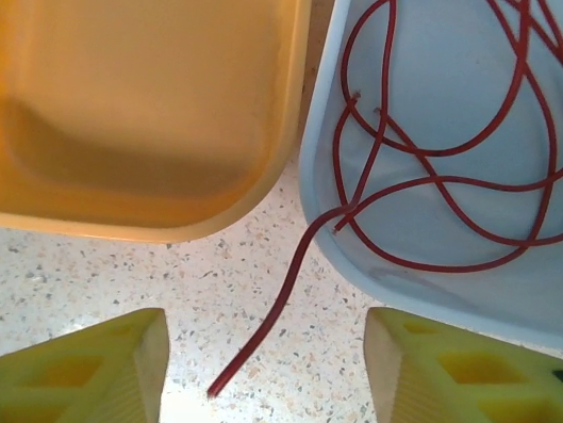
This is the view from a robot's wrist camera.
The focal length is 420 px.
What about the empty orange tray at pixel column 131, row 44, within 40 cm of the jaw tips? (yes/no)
yes
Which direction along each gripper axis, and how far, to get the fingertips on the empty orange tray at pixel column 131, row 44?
left 2.7 in, up 1.5 in, forward 6.2 in
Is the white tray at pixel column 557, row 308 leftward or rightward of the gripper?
right
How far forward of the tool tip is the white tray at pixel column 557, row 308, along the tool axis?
2.5 in
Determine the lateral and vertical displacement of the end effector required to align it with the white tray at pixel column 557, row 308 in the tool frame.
right 4.9 in, down 2.2 in
